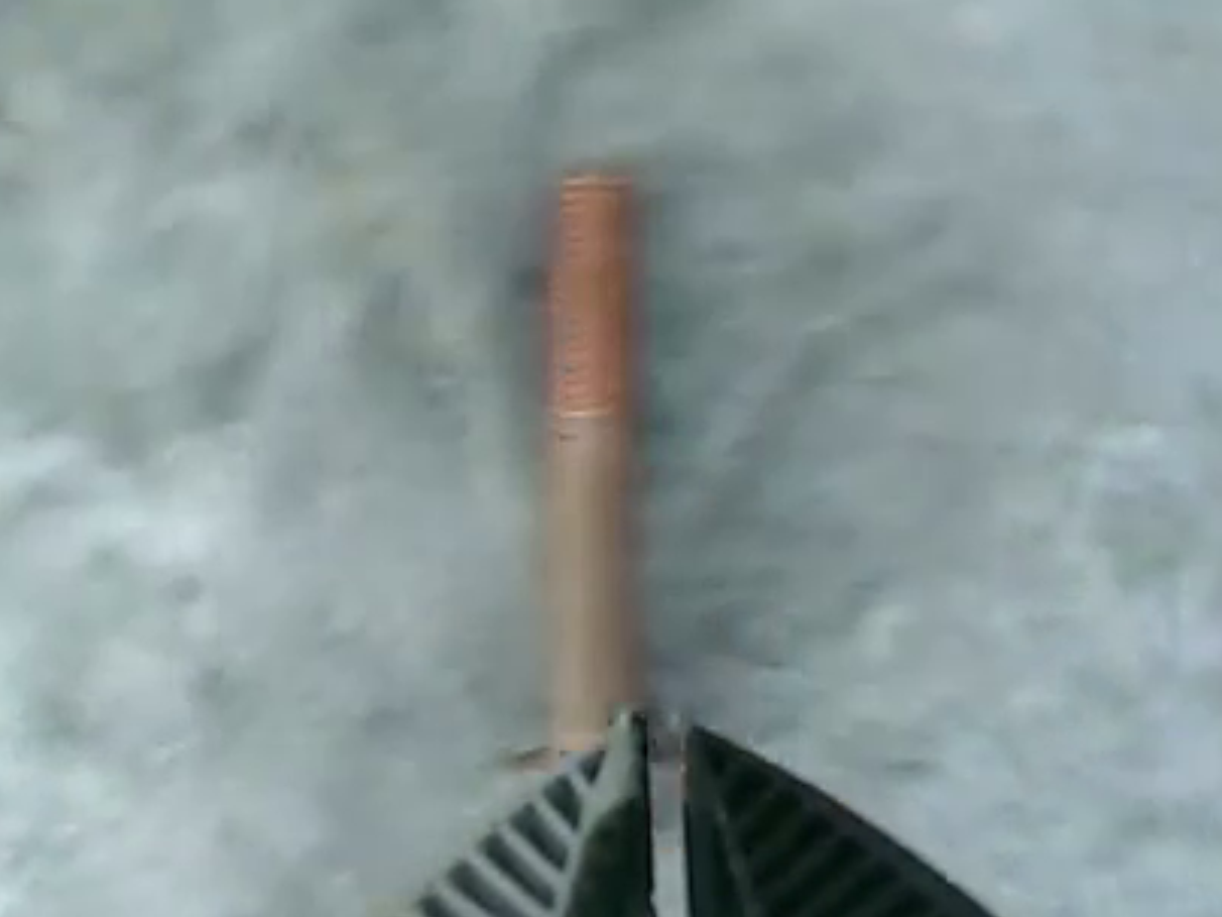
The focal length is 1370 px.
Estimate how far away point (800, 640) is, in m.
0.156
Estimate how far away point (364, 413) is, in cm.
15.4
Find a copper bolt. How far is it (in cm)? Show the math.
Location: (585, 455)
Edge pixels: (545, 466), (636, 465)
Apparent size = sqrt((636 - 545)**2 + (466 - 465)**2) = 91 px
Actual size ~ 1.0 cm
Depth = focal length * actual size / apparent size = 1370 * 1.0 / 91 = 15.1 cm
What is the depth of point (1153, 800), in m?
0.158
